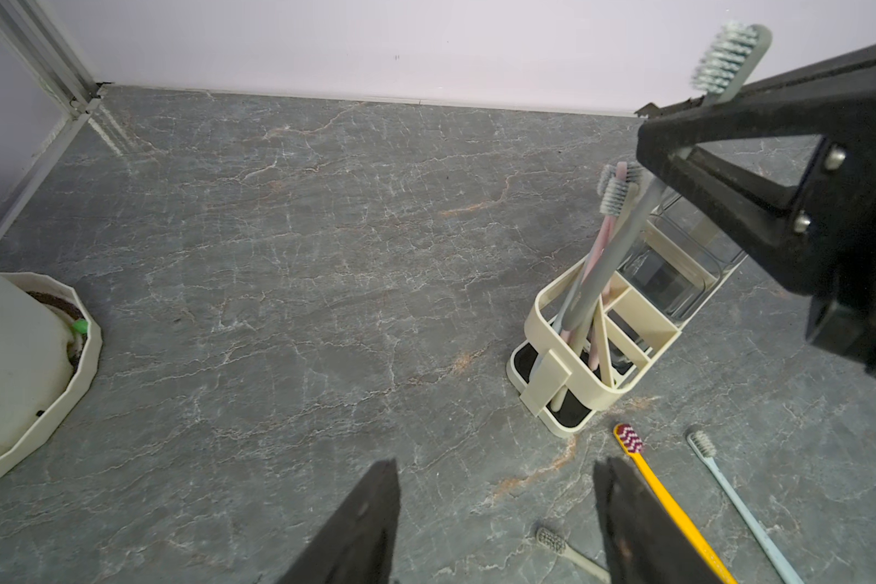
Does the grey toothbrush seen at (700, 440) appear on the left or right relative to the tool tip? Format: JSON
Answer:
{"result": "right"}
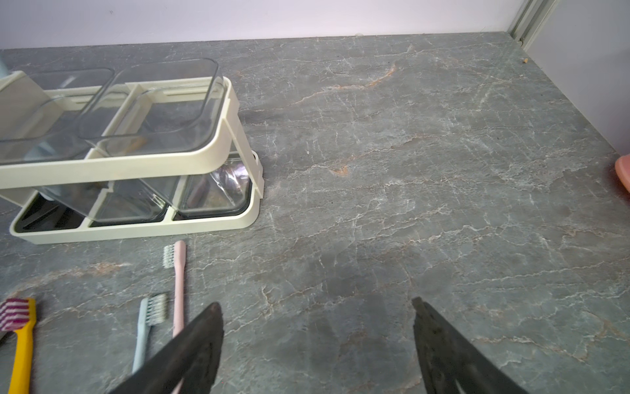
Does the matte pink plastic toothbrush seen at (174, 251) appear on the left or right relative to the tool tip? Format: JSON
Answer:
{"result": "left"}
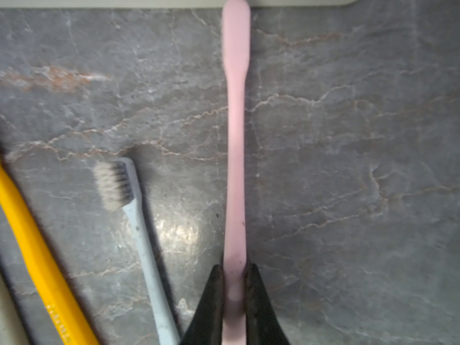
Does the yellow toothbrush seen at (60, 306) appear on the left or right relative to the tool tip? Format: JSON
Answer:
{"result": "left"}
